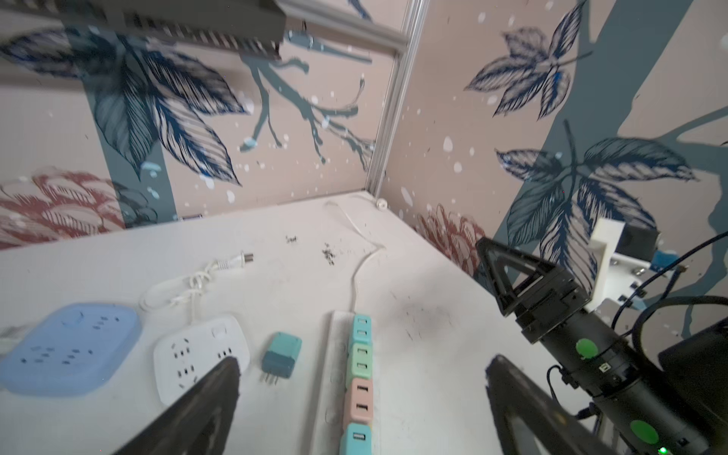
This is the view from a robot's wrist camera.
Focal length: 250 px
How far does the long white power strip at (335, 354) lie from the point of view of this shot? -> 361 millimeters.
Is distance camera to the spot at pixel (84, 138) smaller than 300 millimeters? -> No.
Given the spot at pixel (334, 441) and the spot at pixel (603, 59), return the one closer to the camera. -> The spot at pixel (334, 441).
